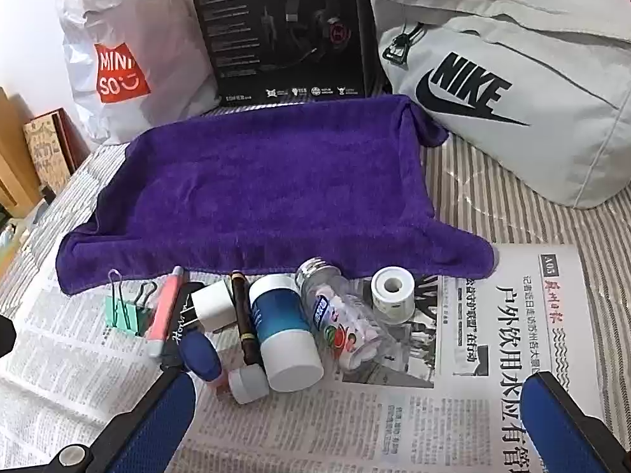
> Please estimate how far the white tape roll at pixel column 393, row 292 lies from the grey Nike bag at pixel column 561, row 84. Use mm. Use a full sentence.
The white tape roll and the grey Nike bag sit about 215 mm from each other.
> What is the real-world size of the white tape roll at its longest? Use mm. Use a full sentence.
In real life, the white tape roll is about 41 mm long.
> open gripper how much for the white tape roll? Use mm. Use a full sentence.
The breadth of the white tape roll is about 28 mm.
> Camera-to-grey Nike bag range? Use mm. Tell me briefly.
The depth of the grey Nike bag is 262 mm.
